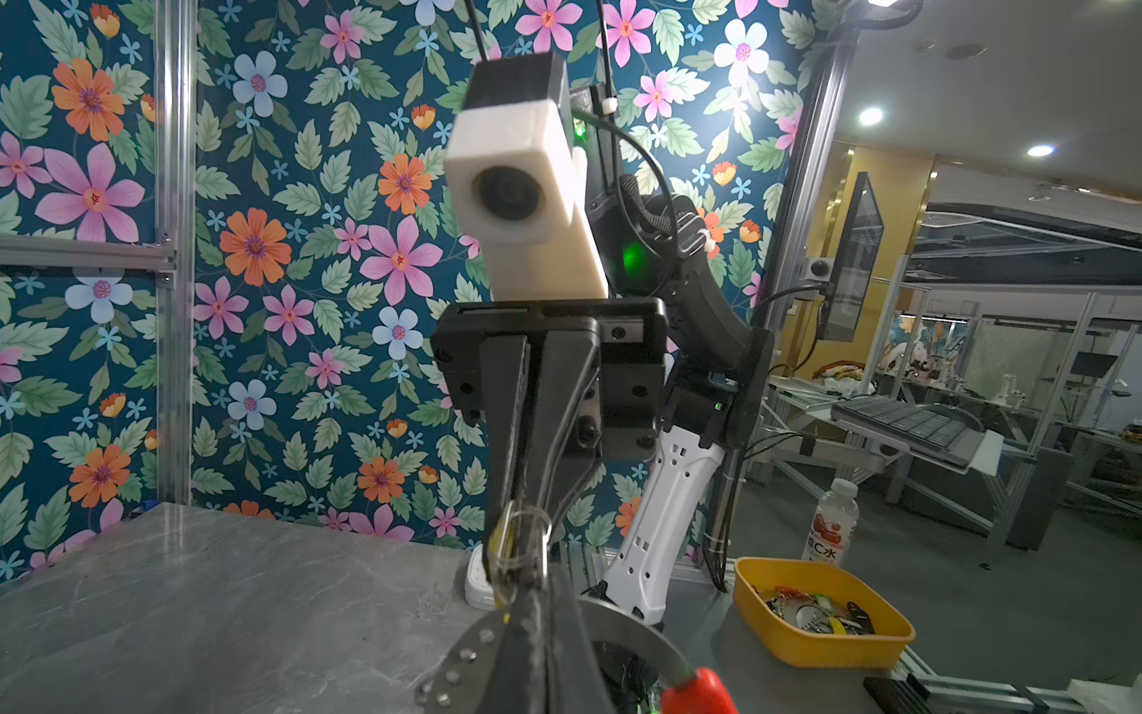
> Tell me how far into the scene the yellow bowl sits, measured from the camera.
The yellow bowl sits 57.2cm from the camera.
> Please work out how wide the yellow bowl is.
The width across the yellow bowl works out to 26.1cm.
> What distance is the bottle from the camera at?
From the viewpoint of this photo, the bottle is 77.2cm away.
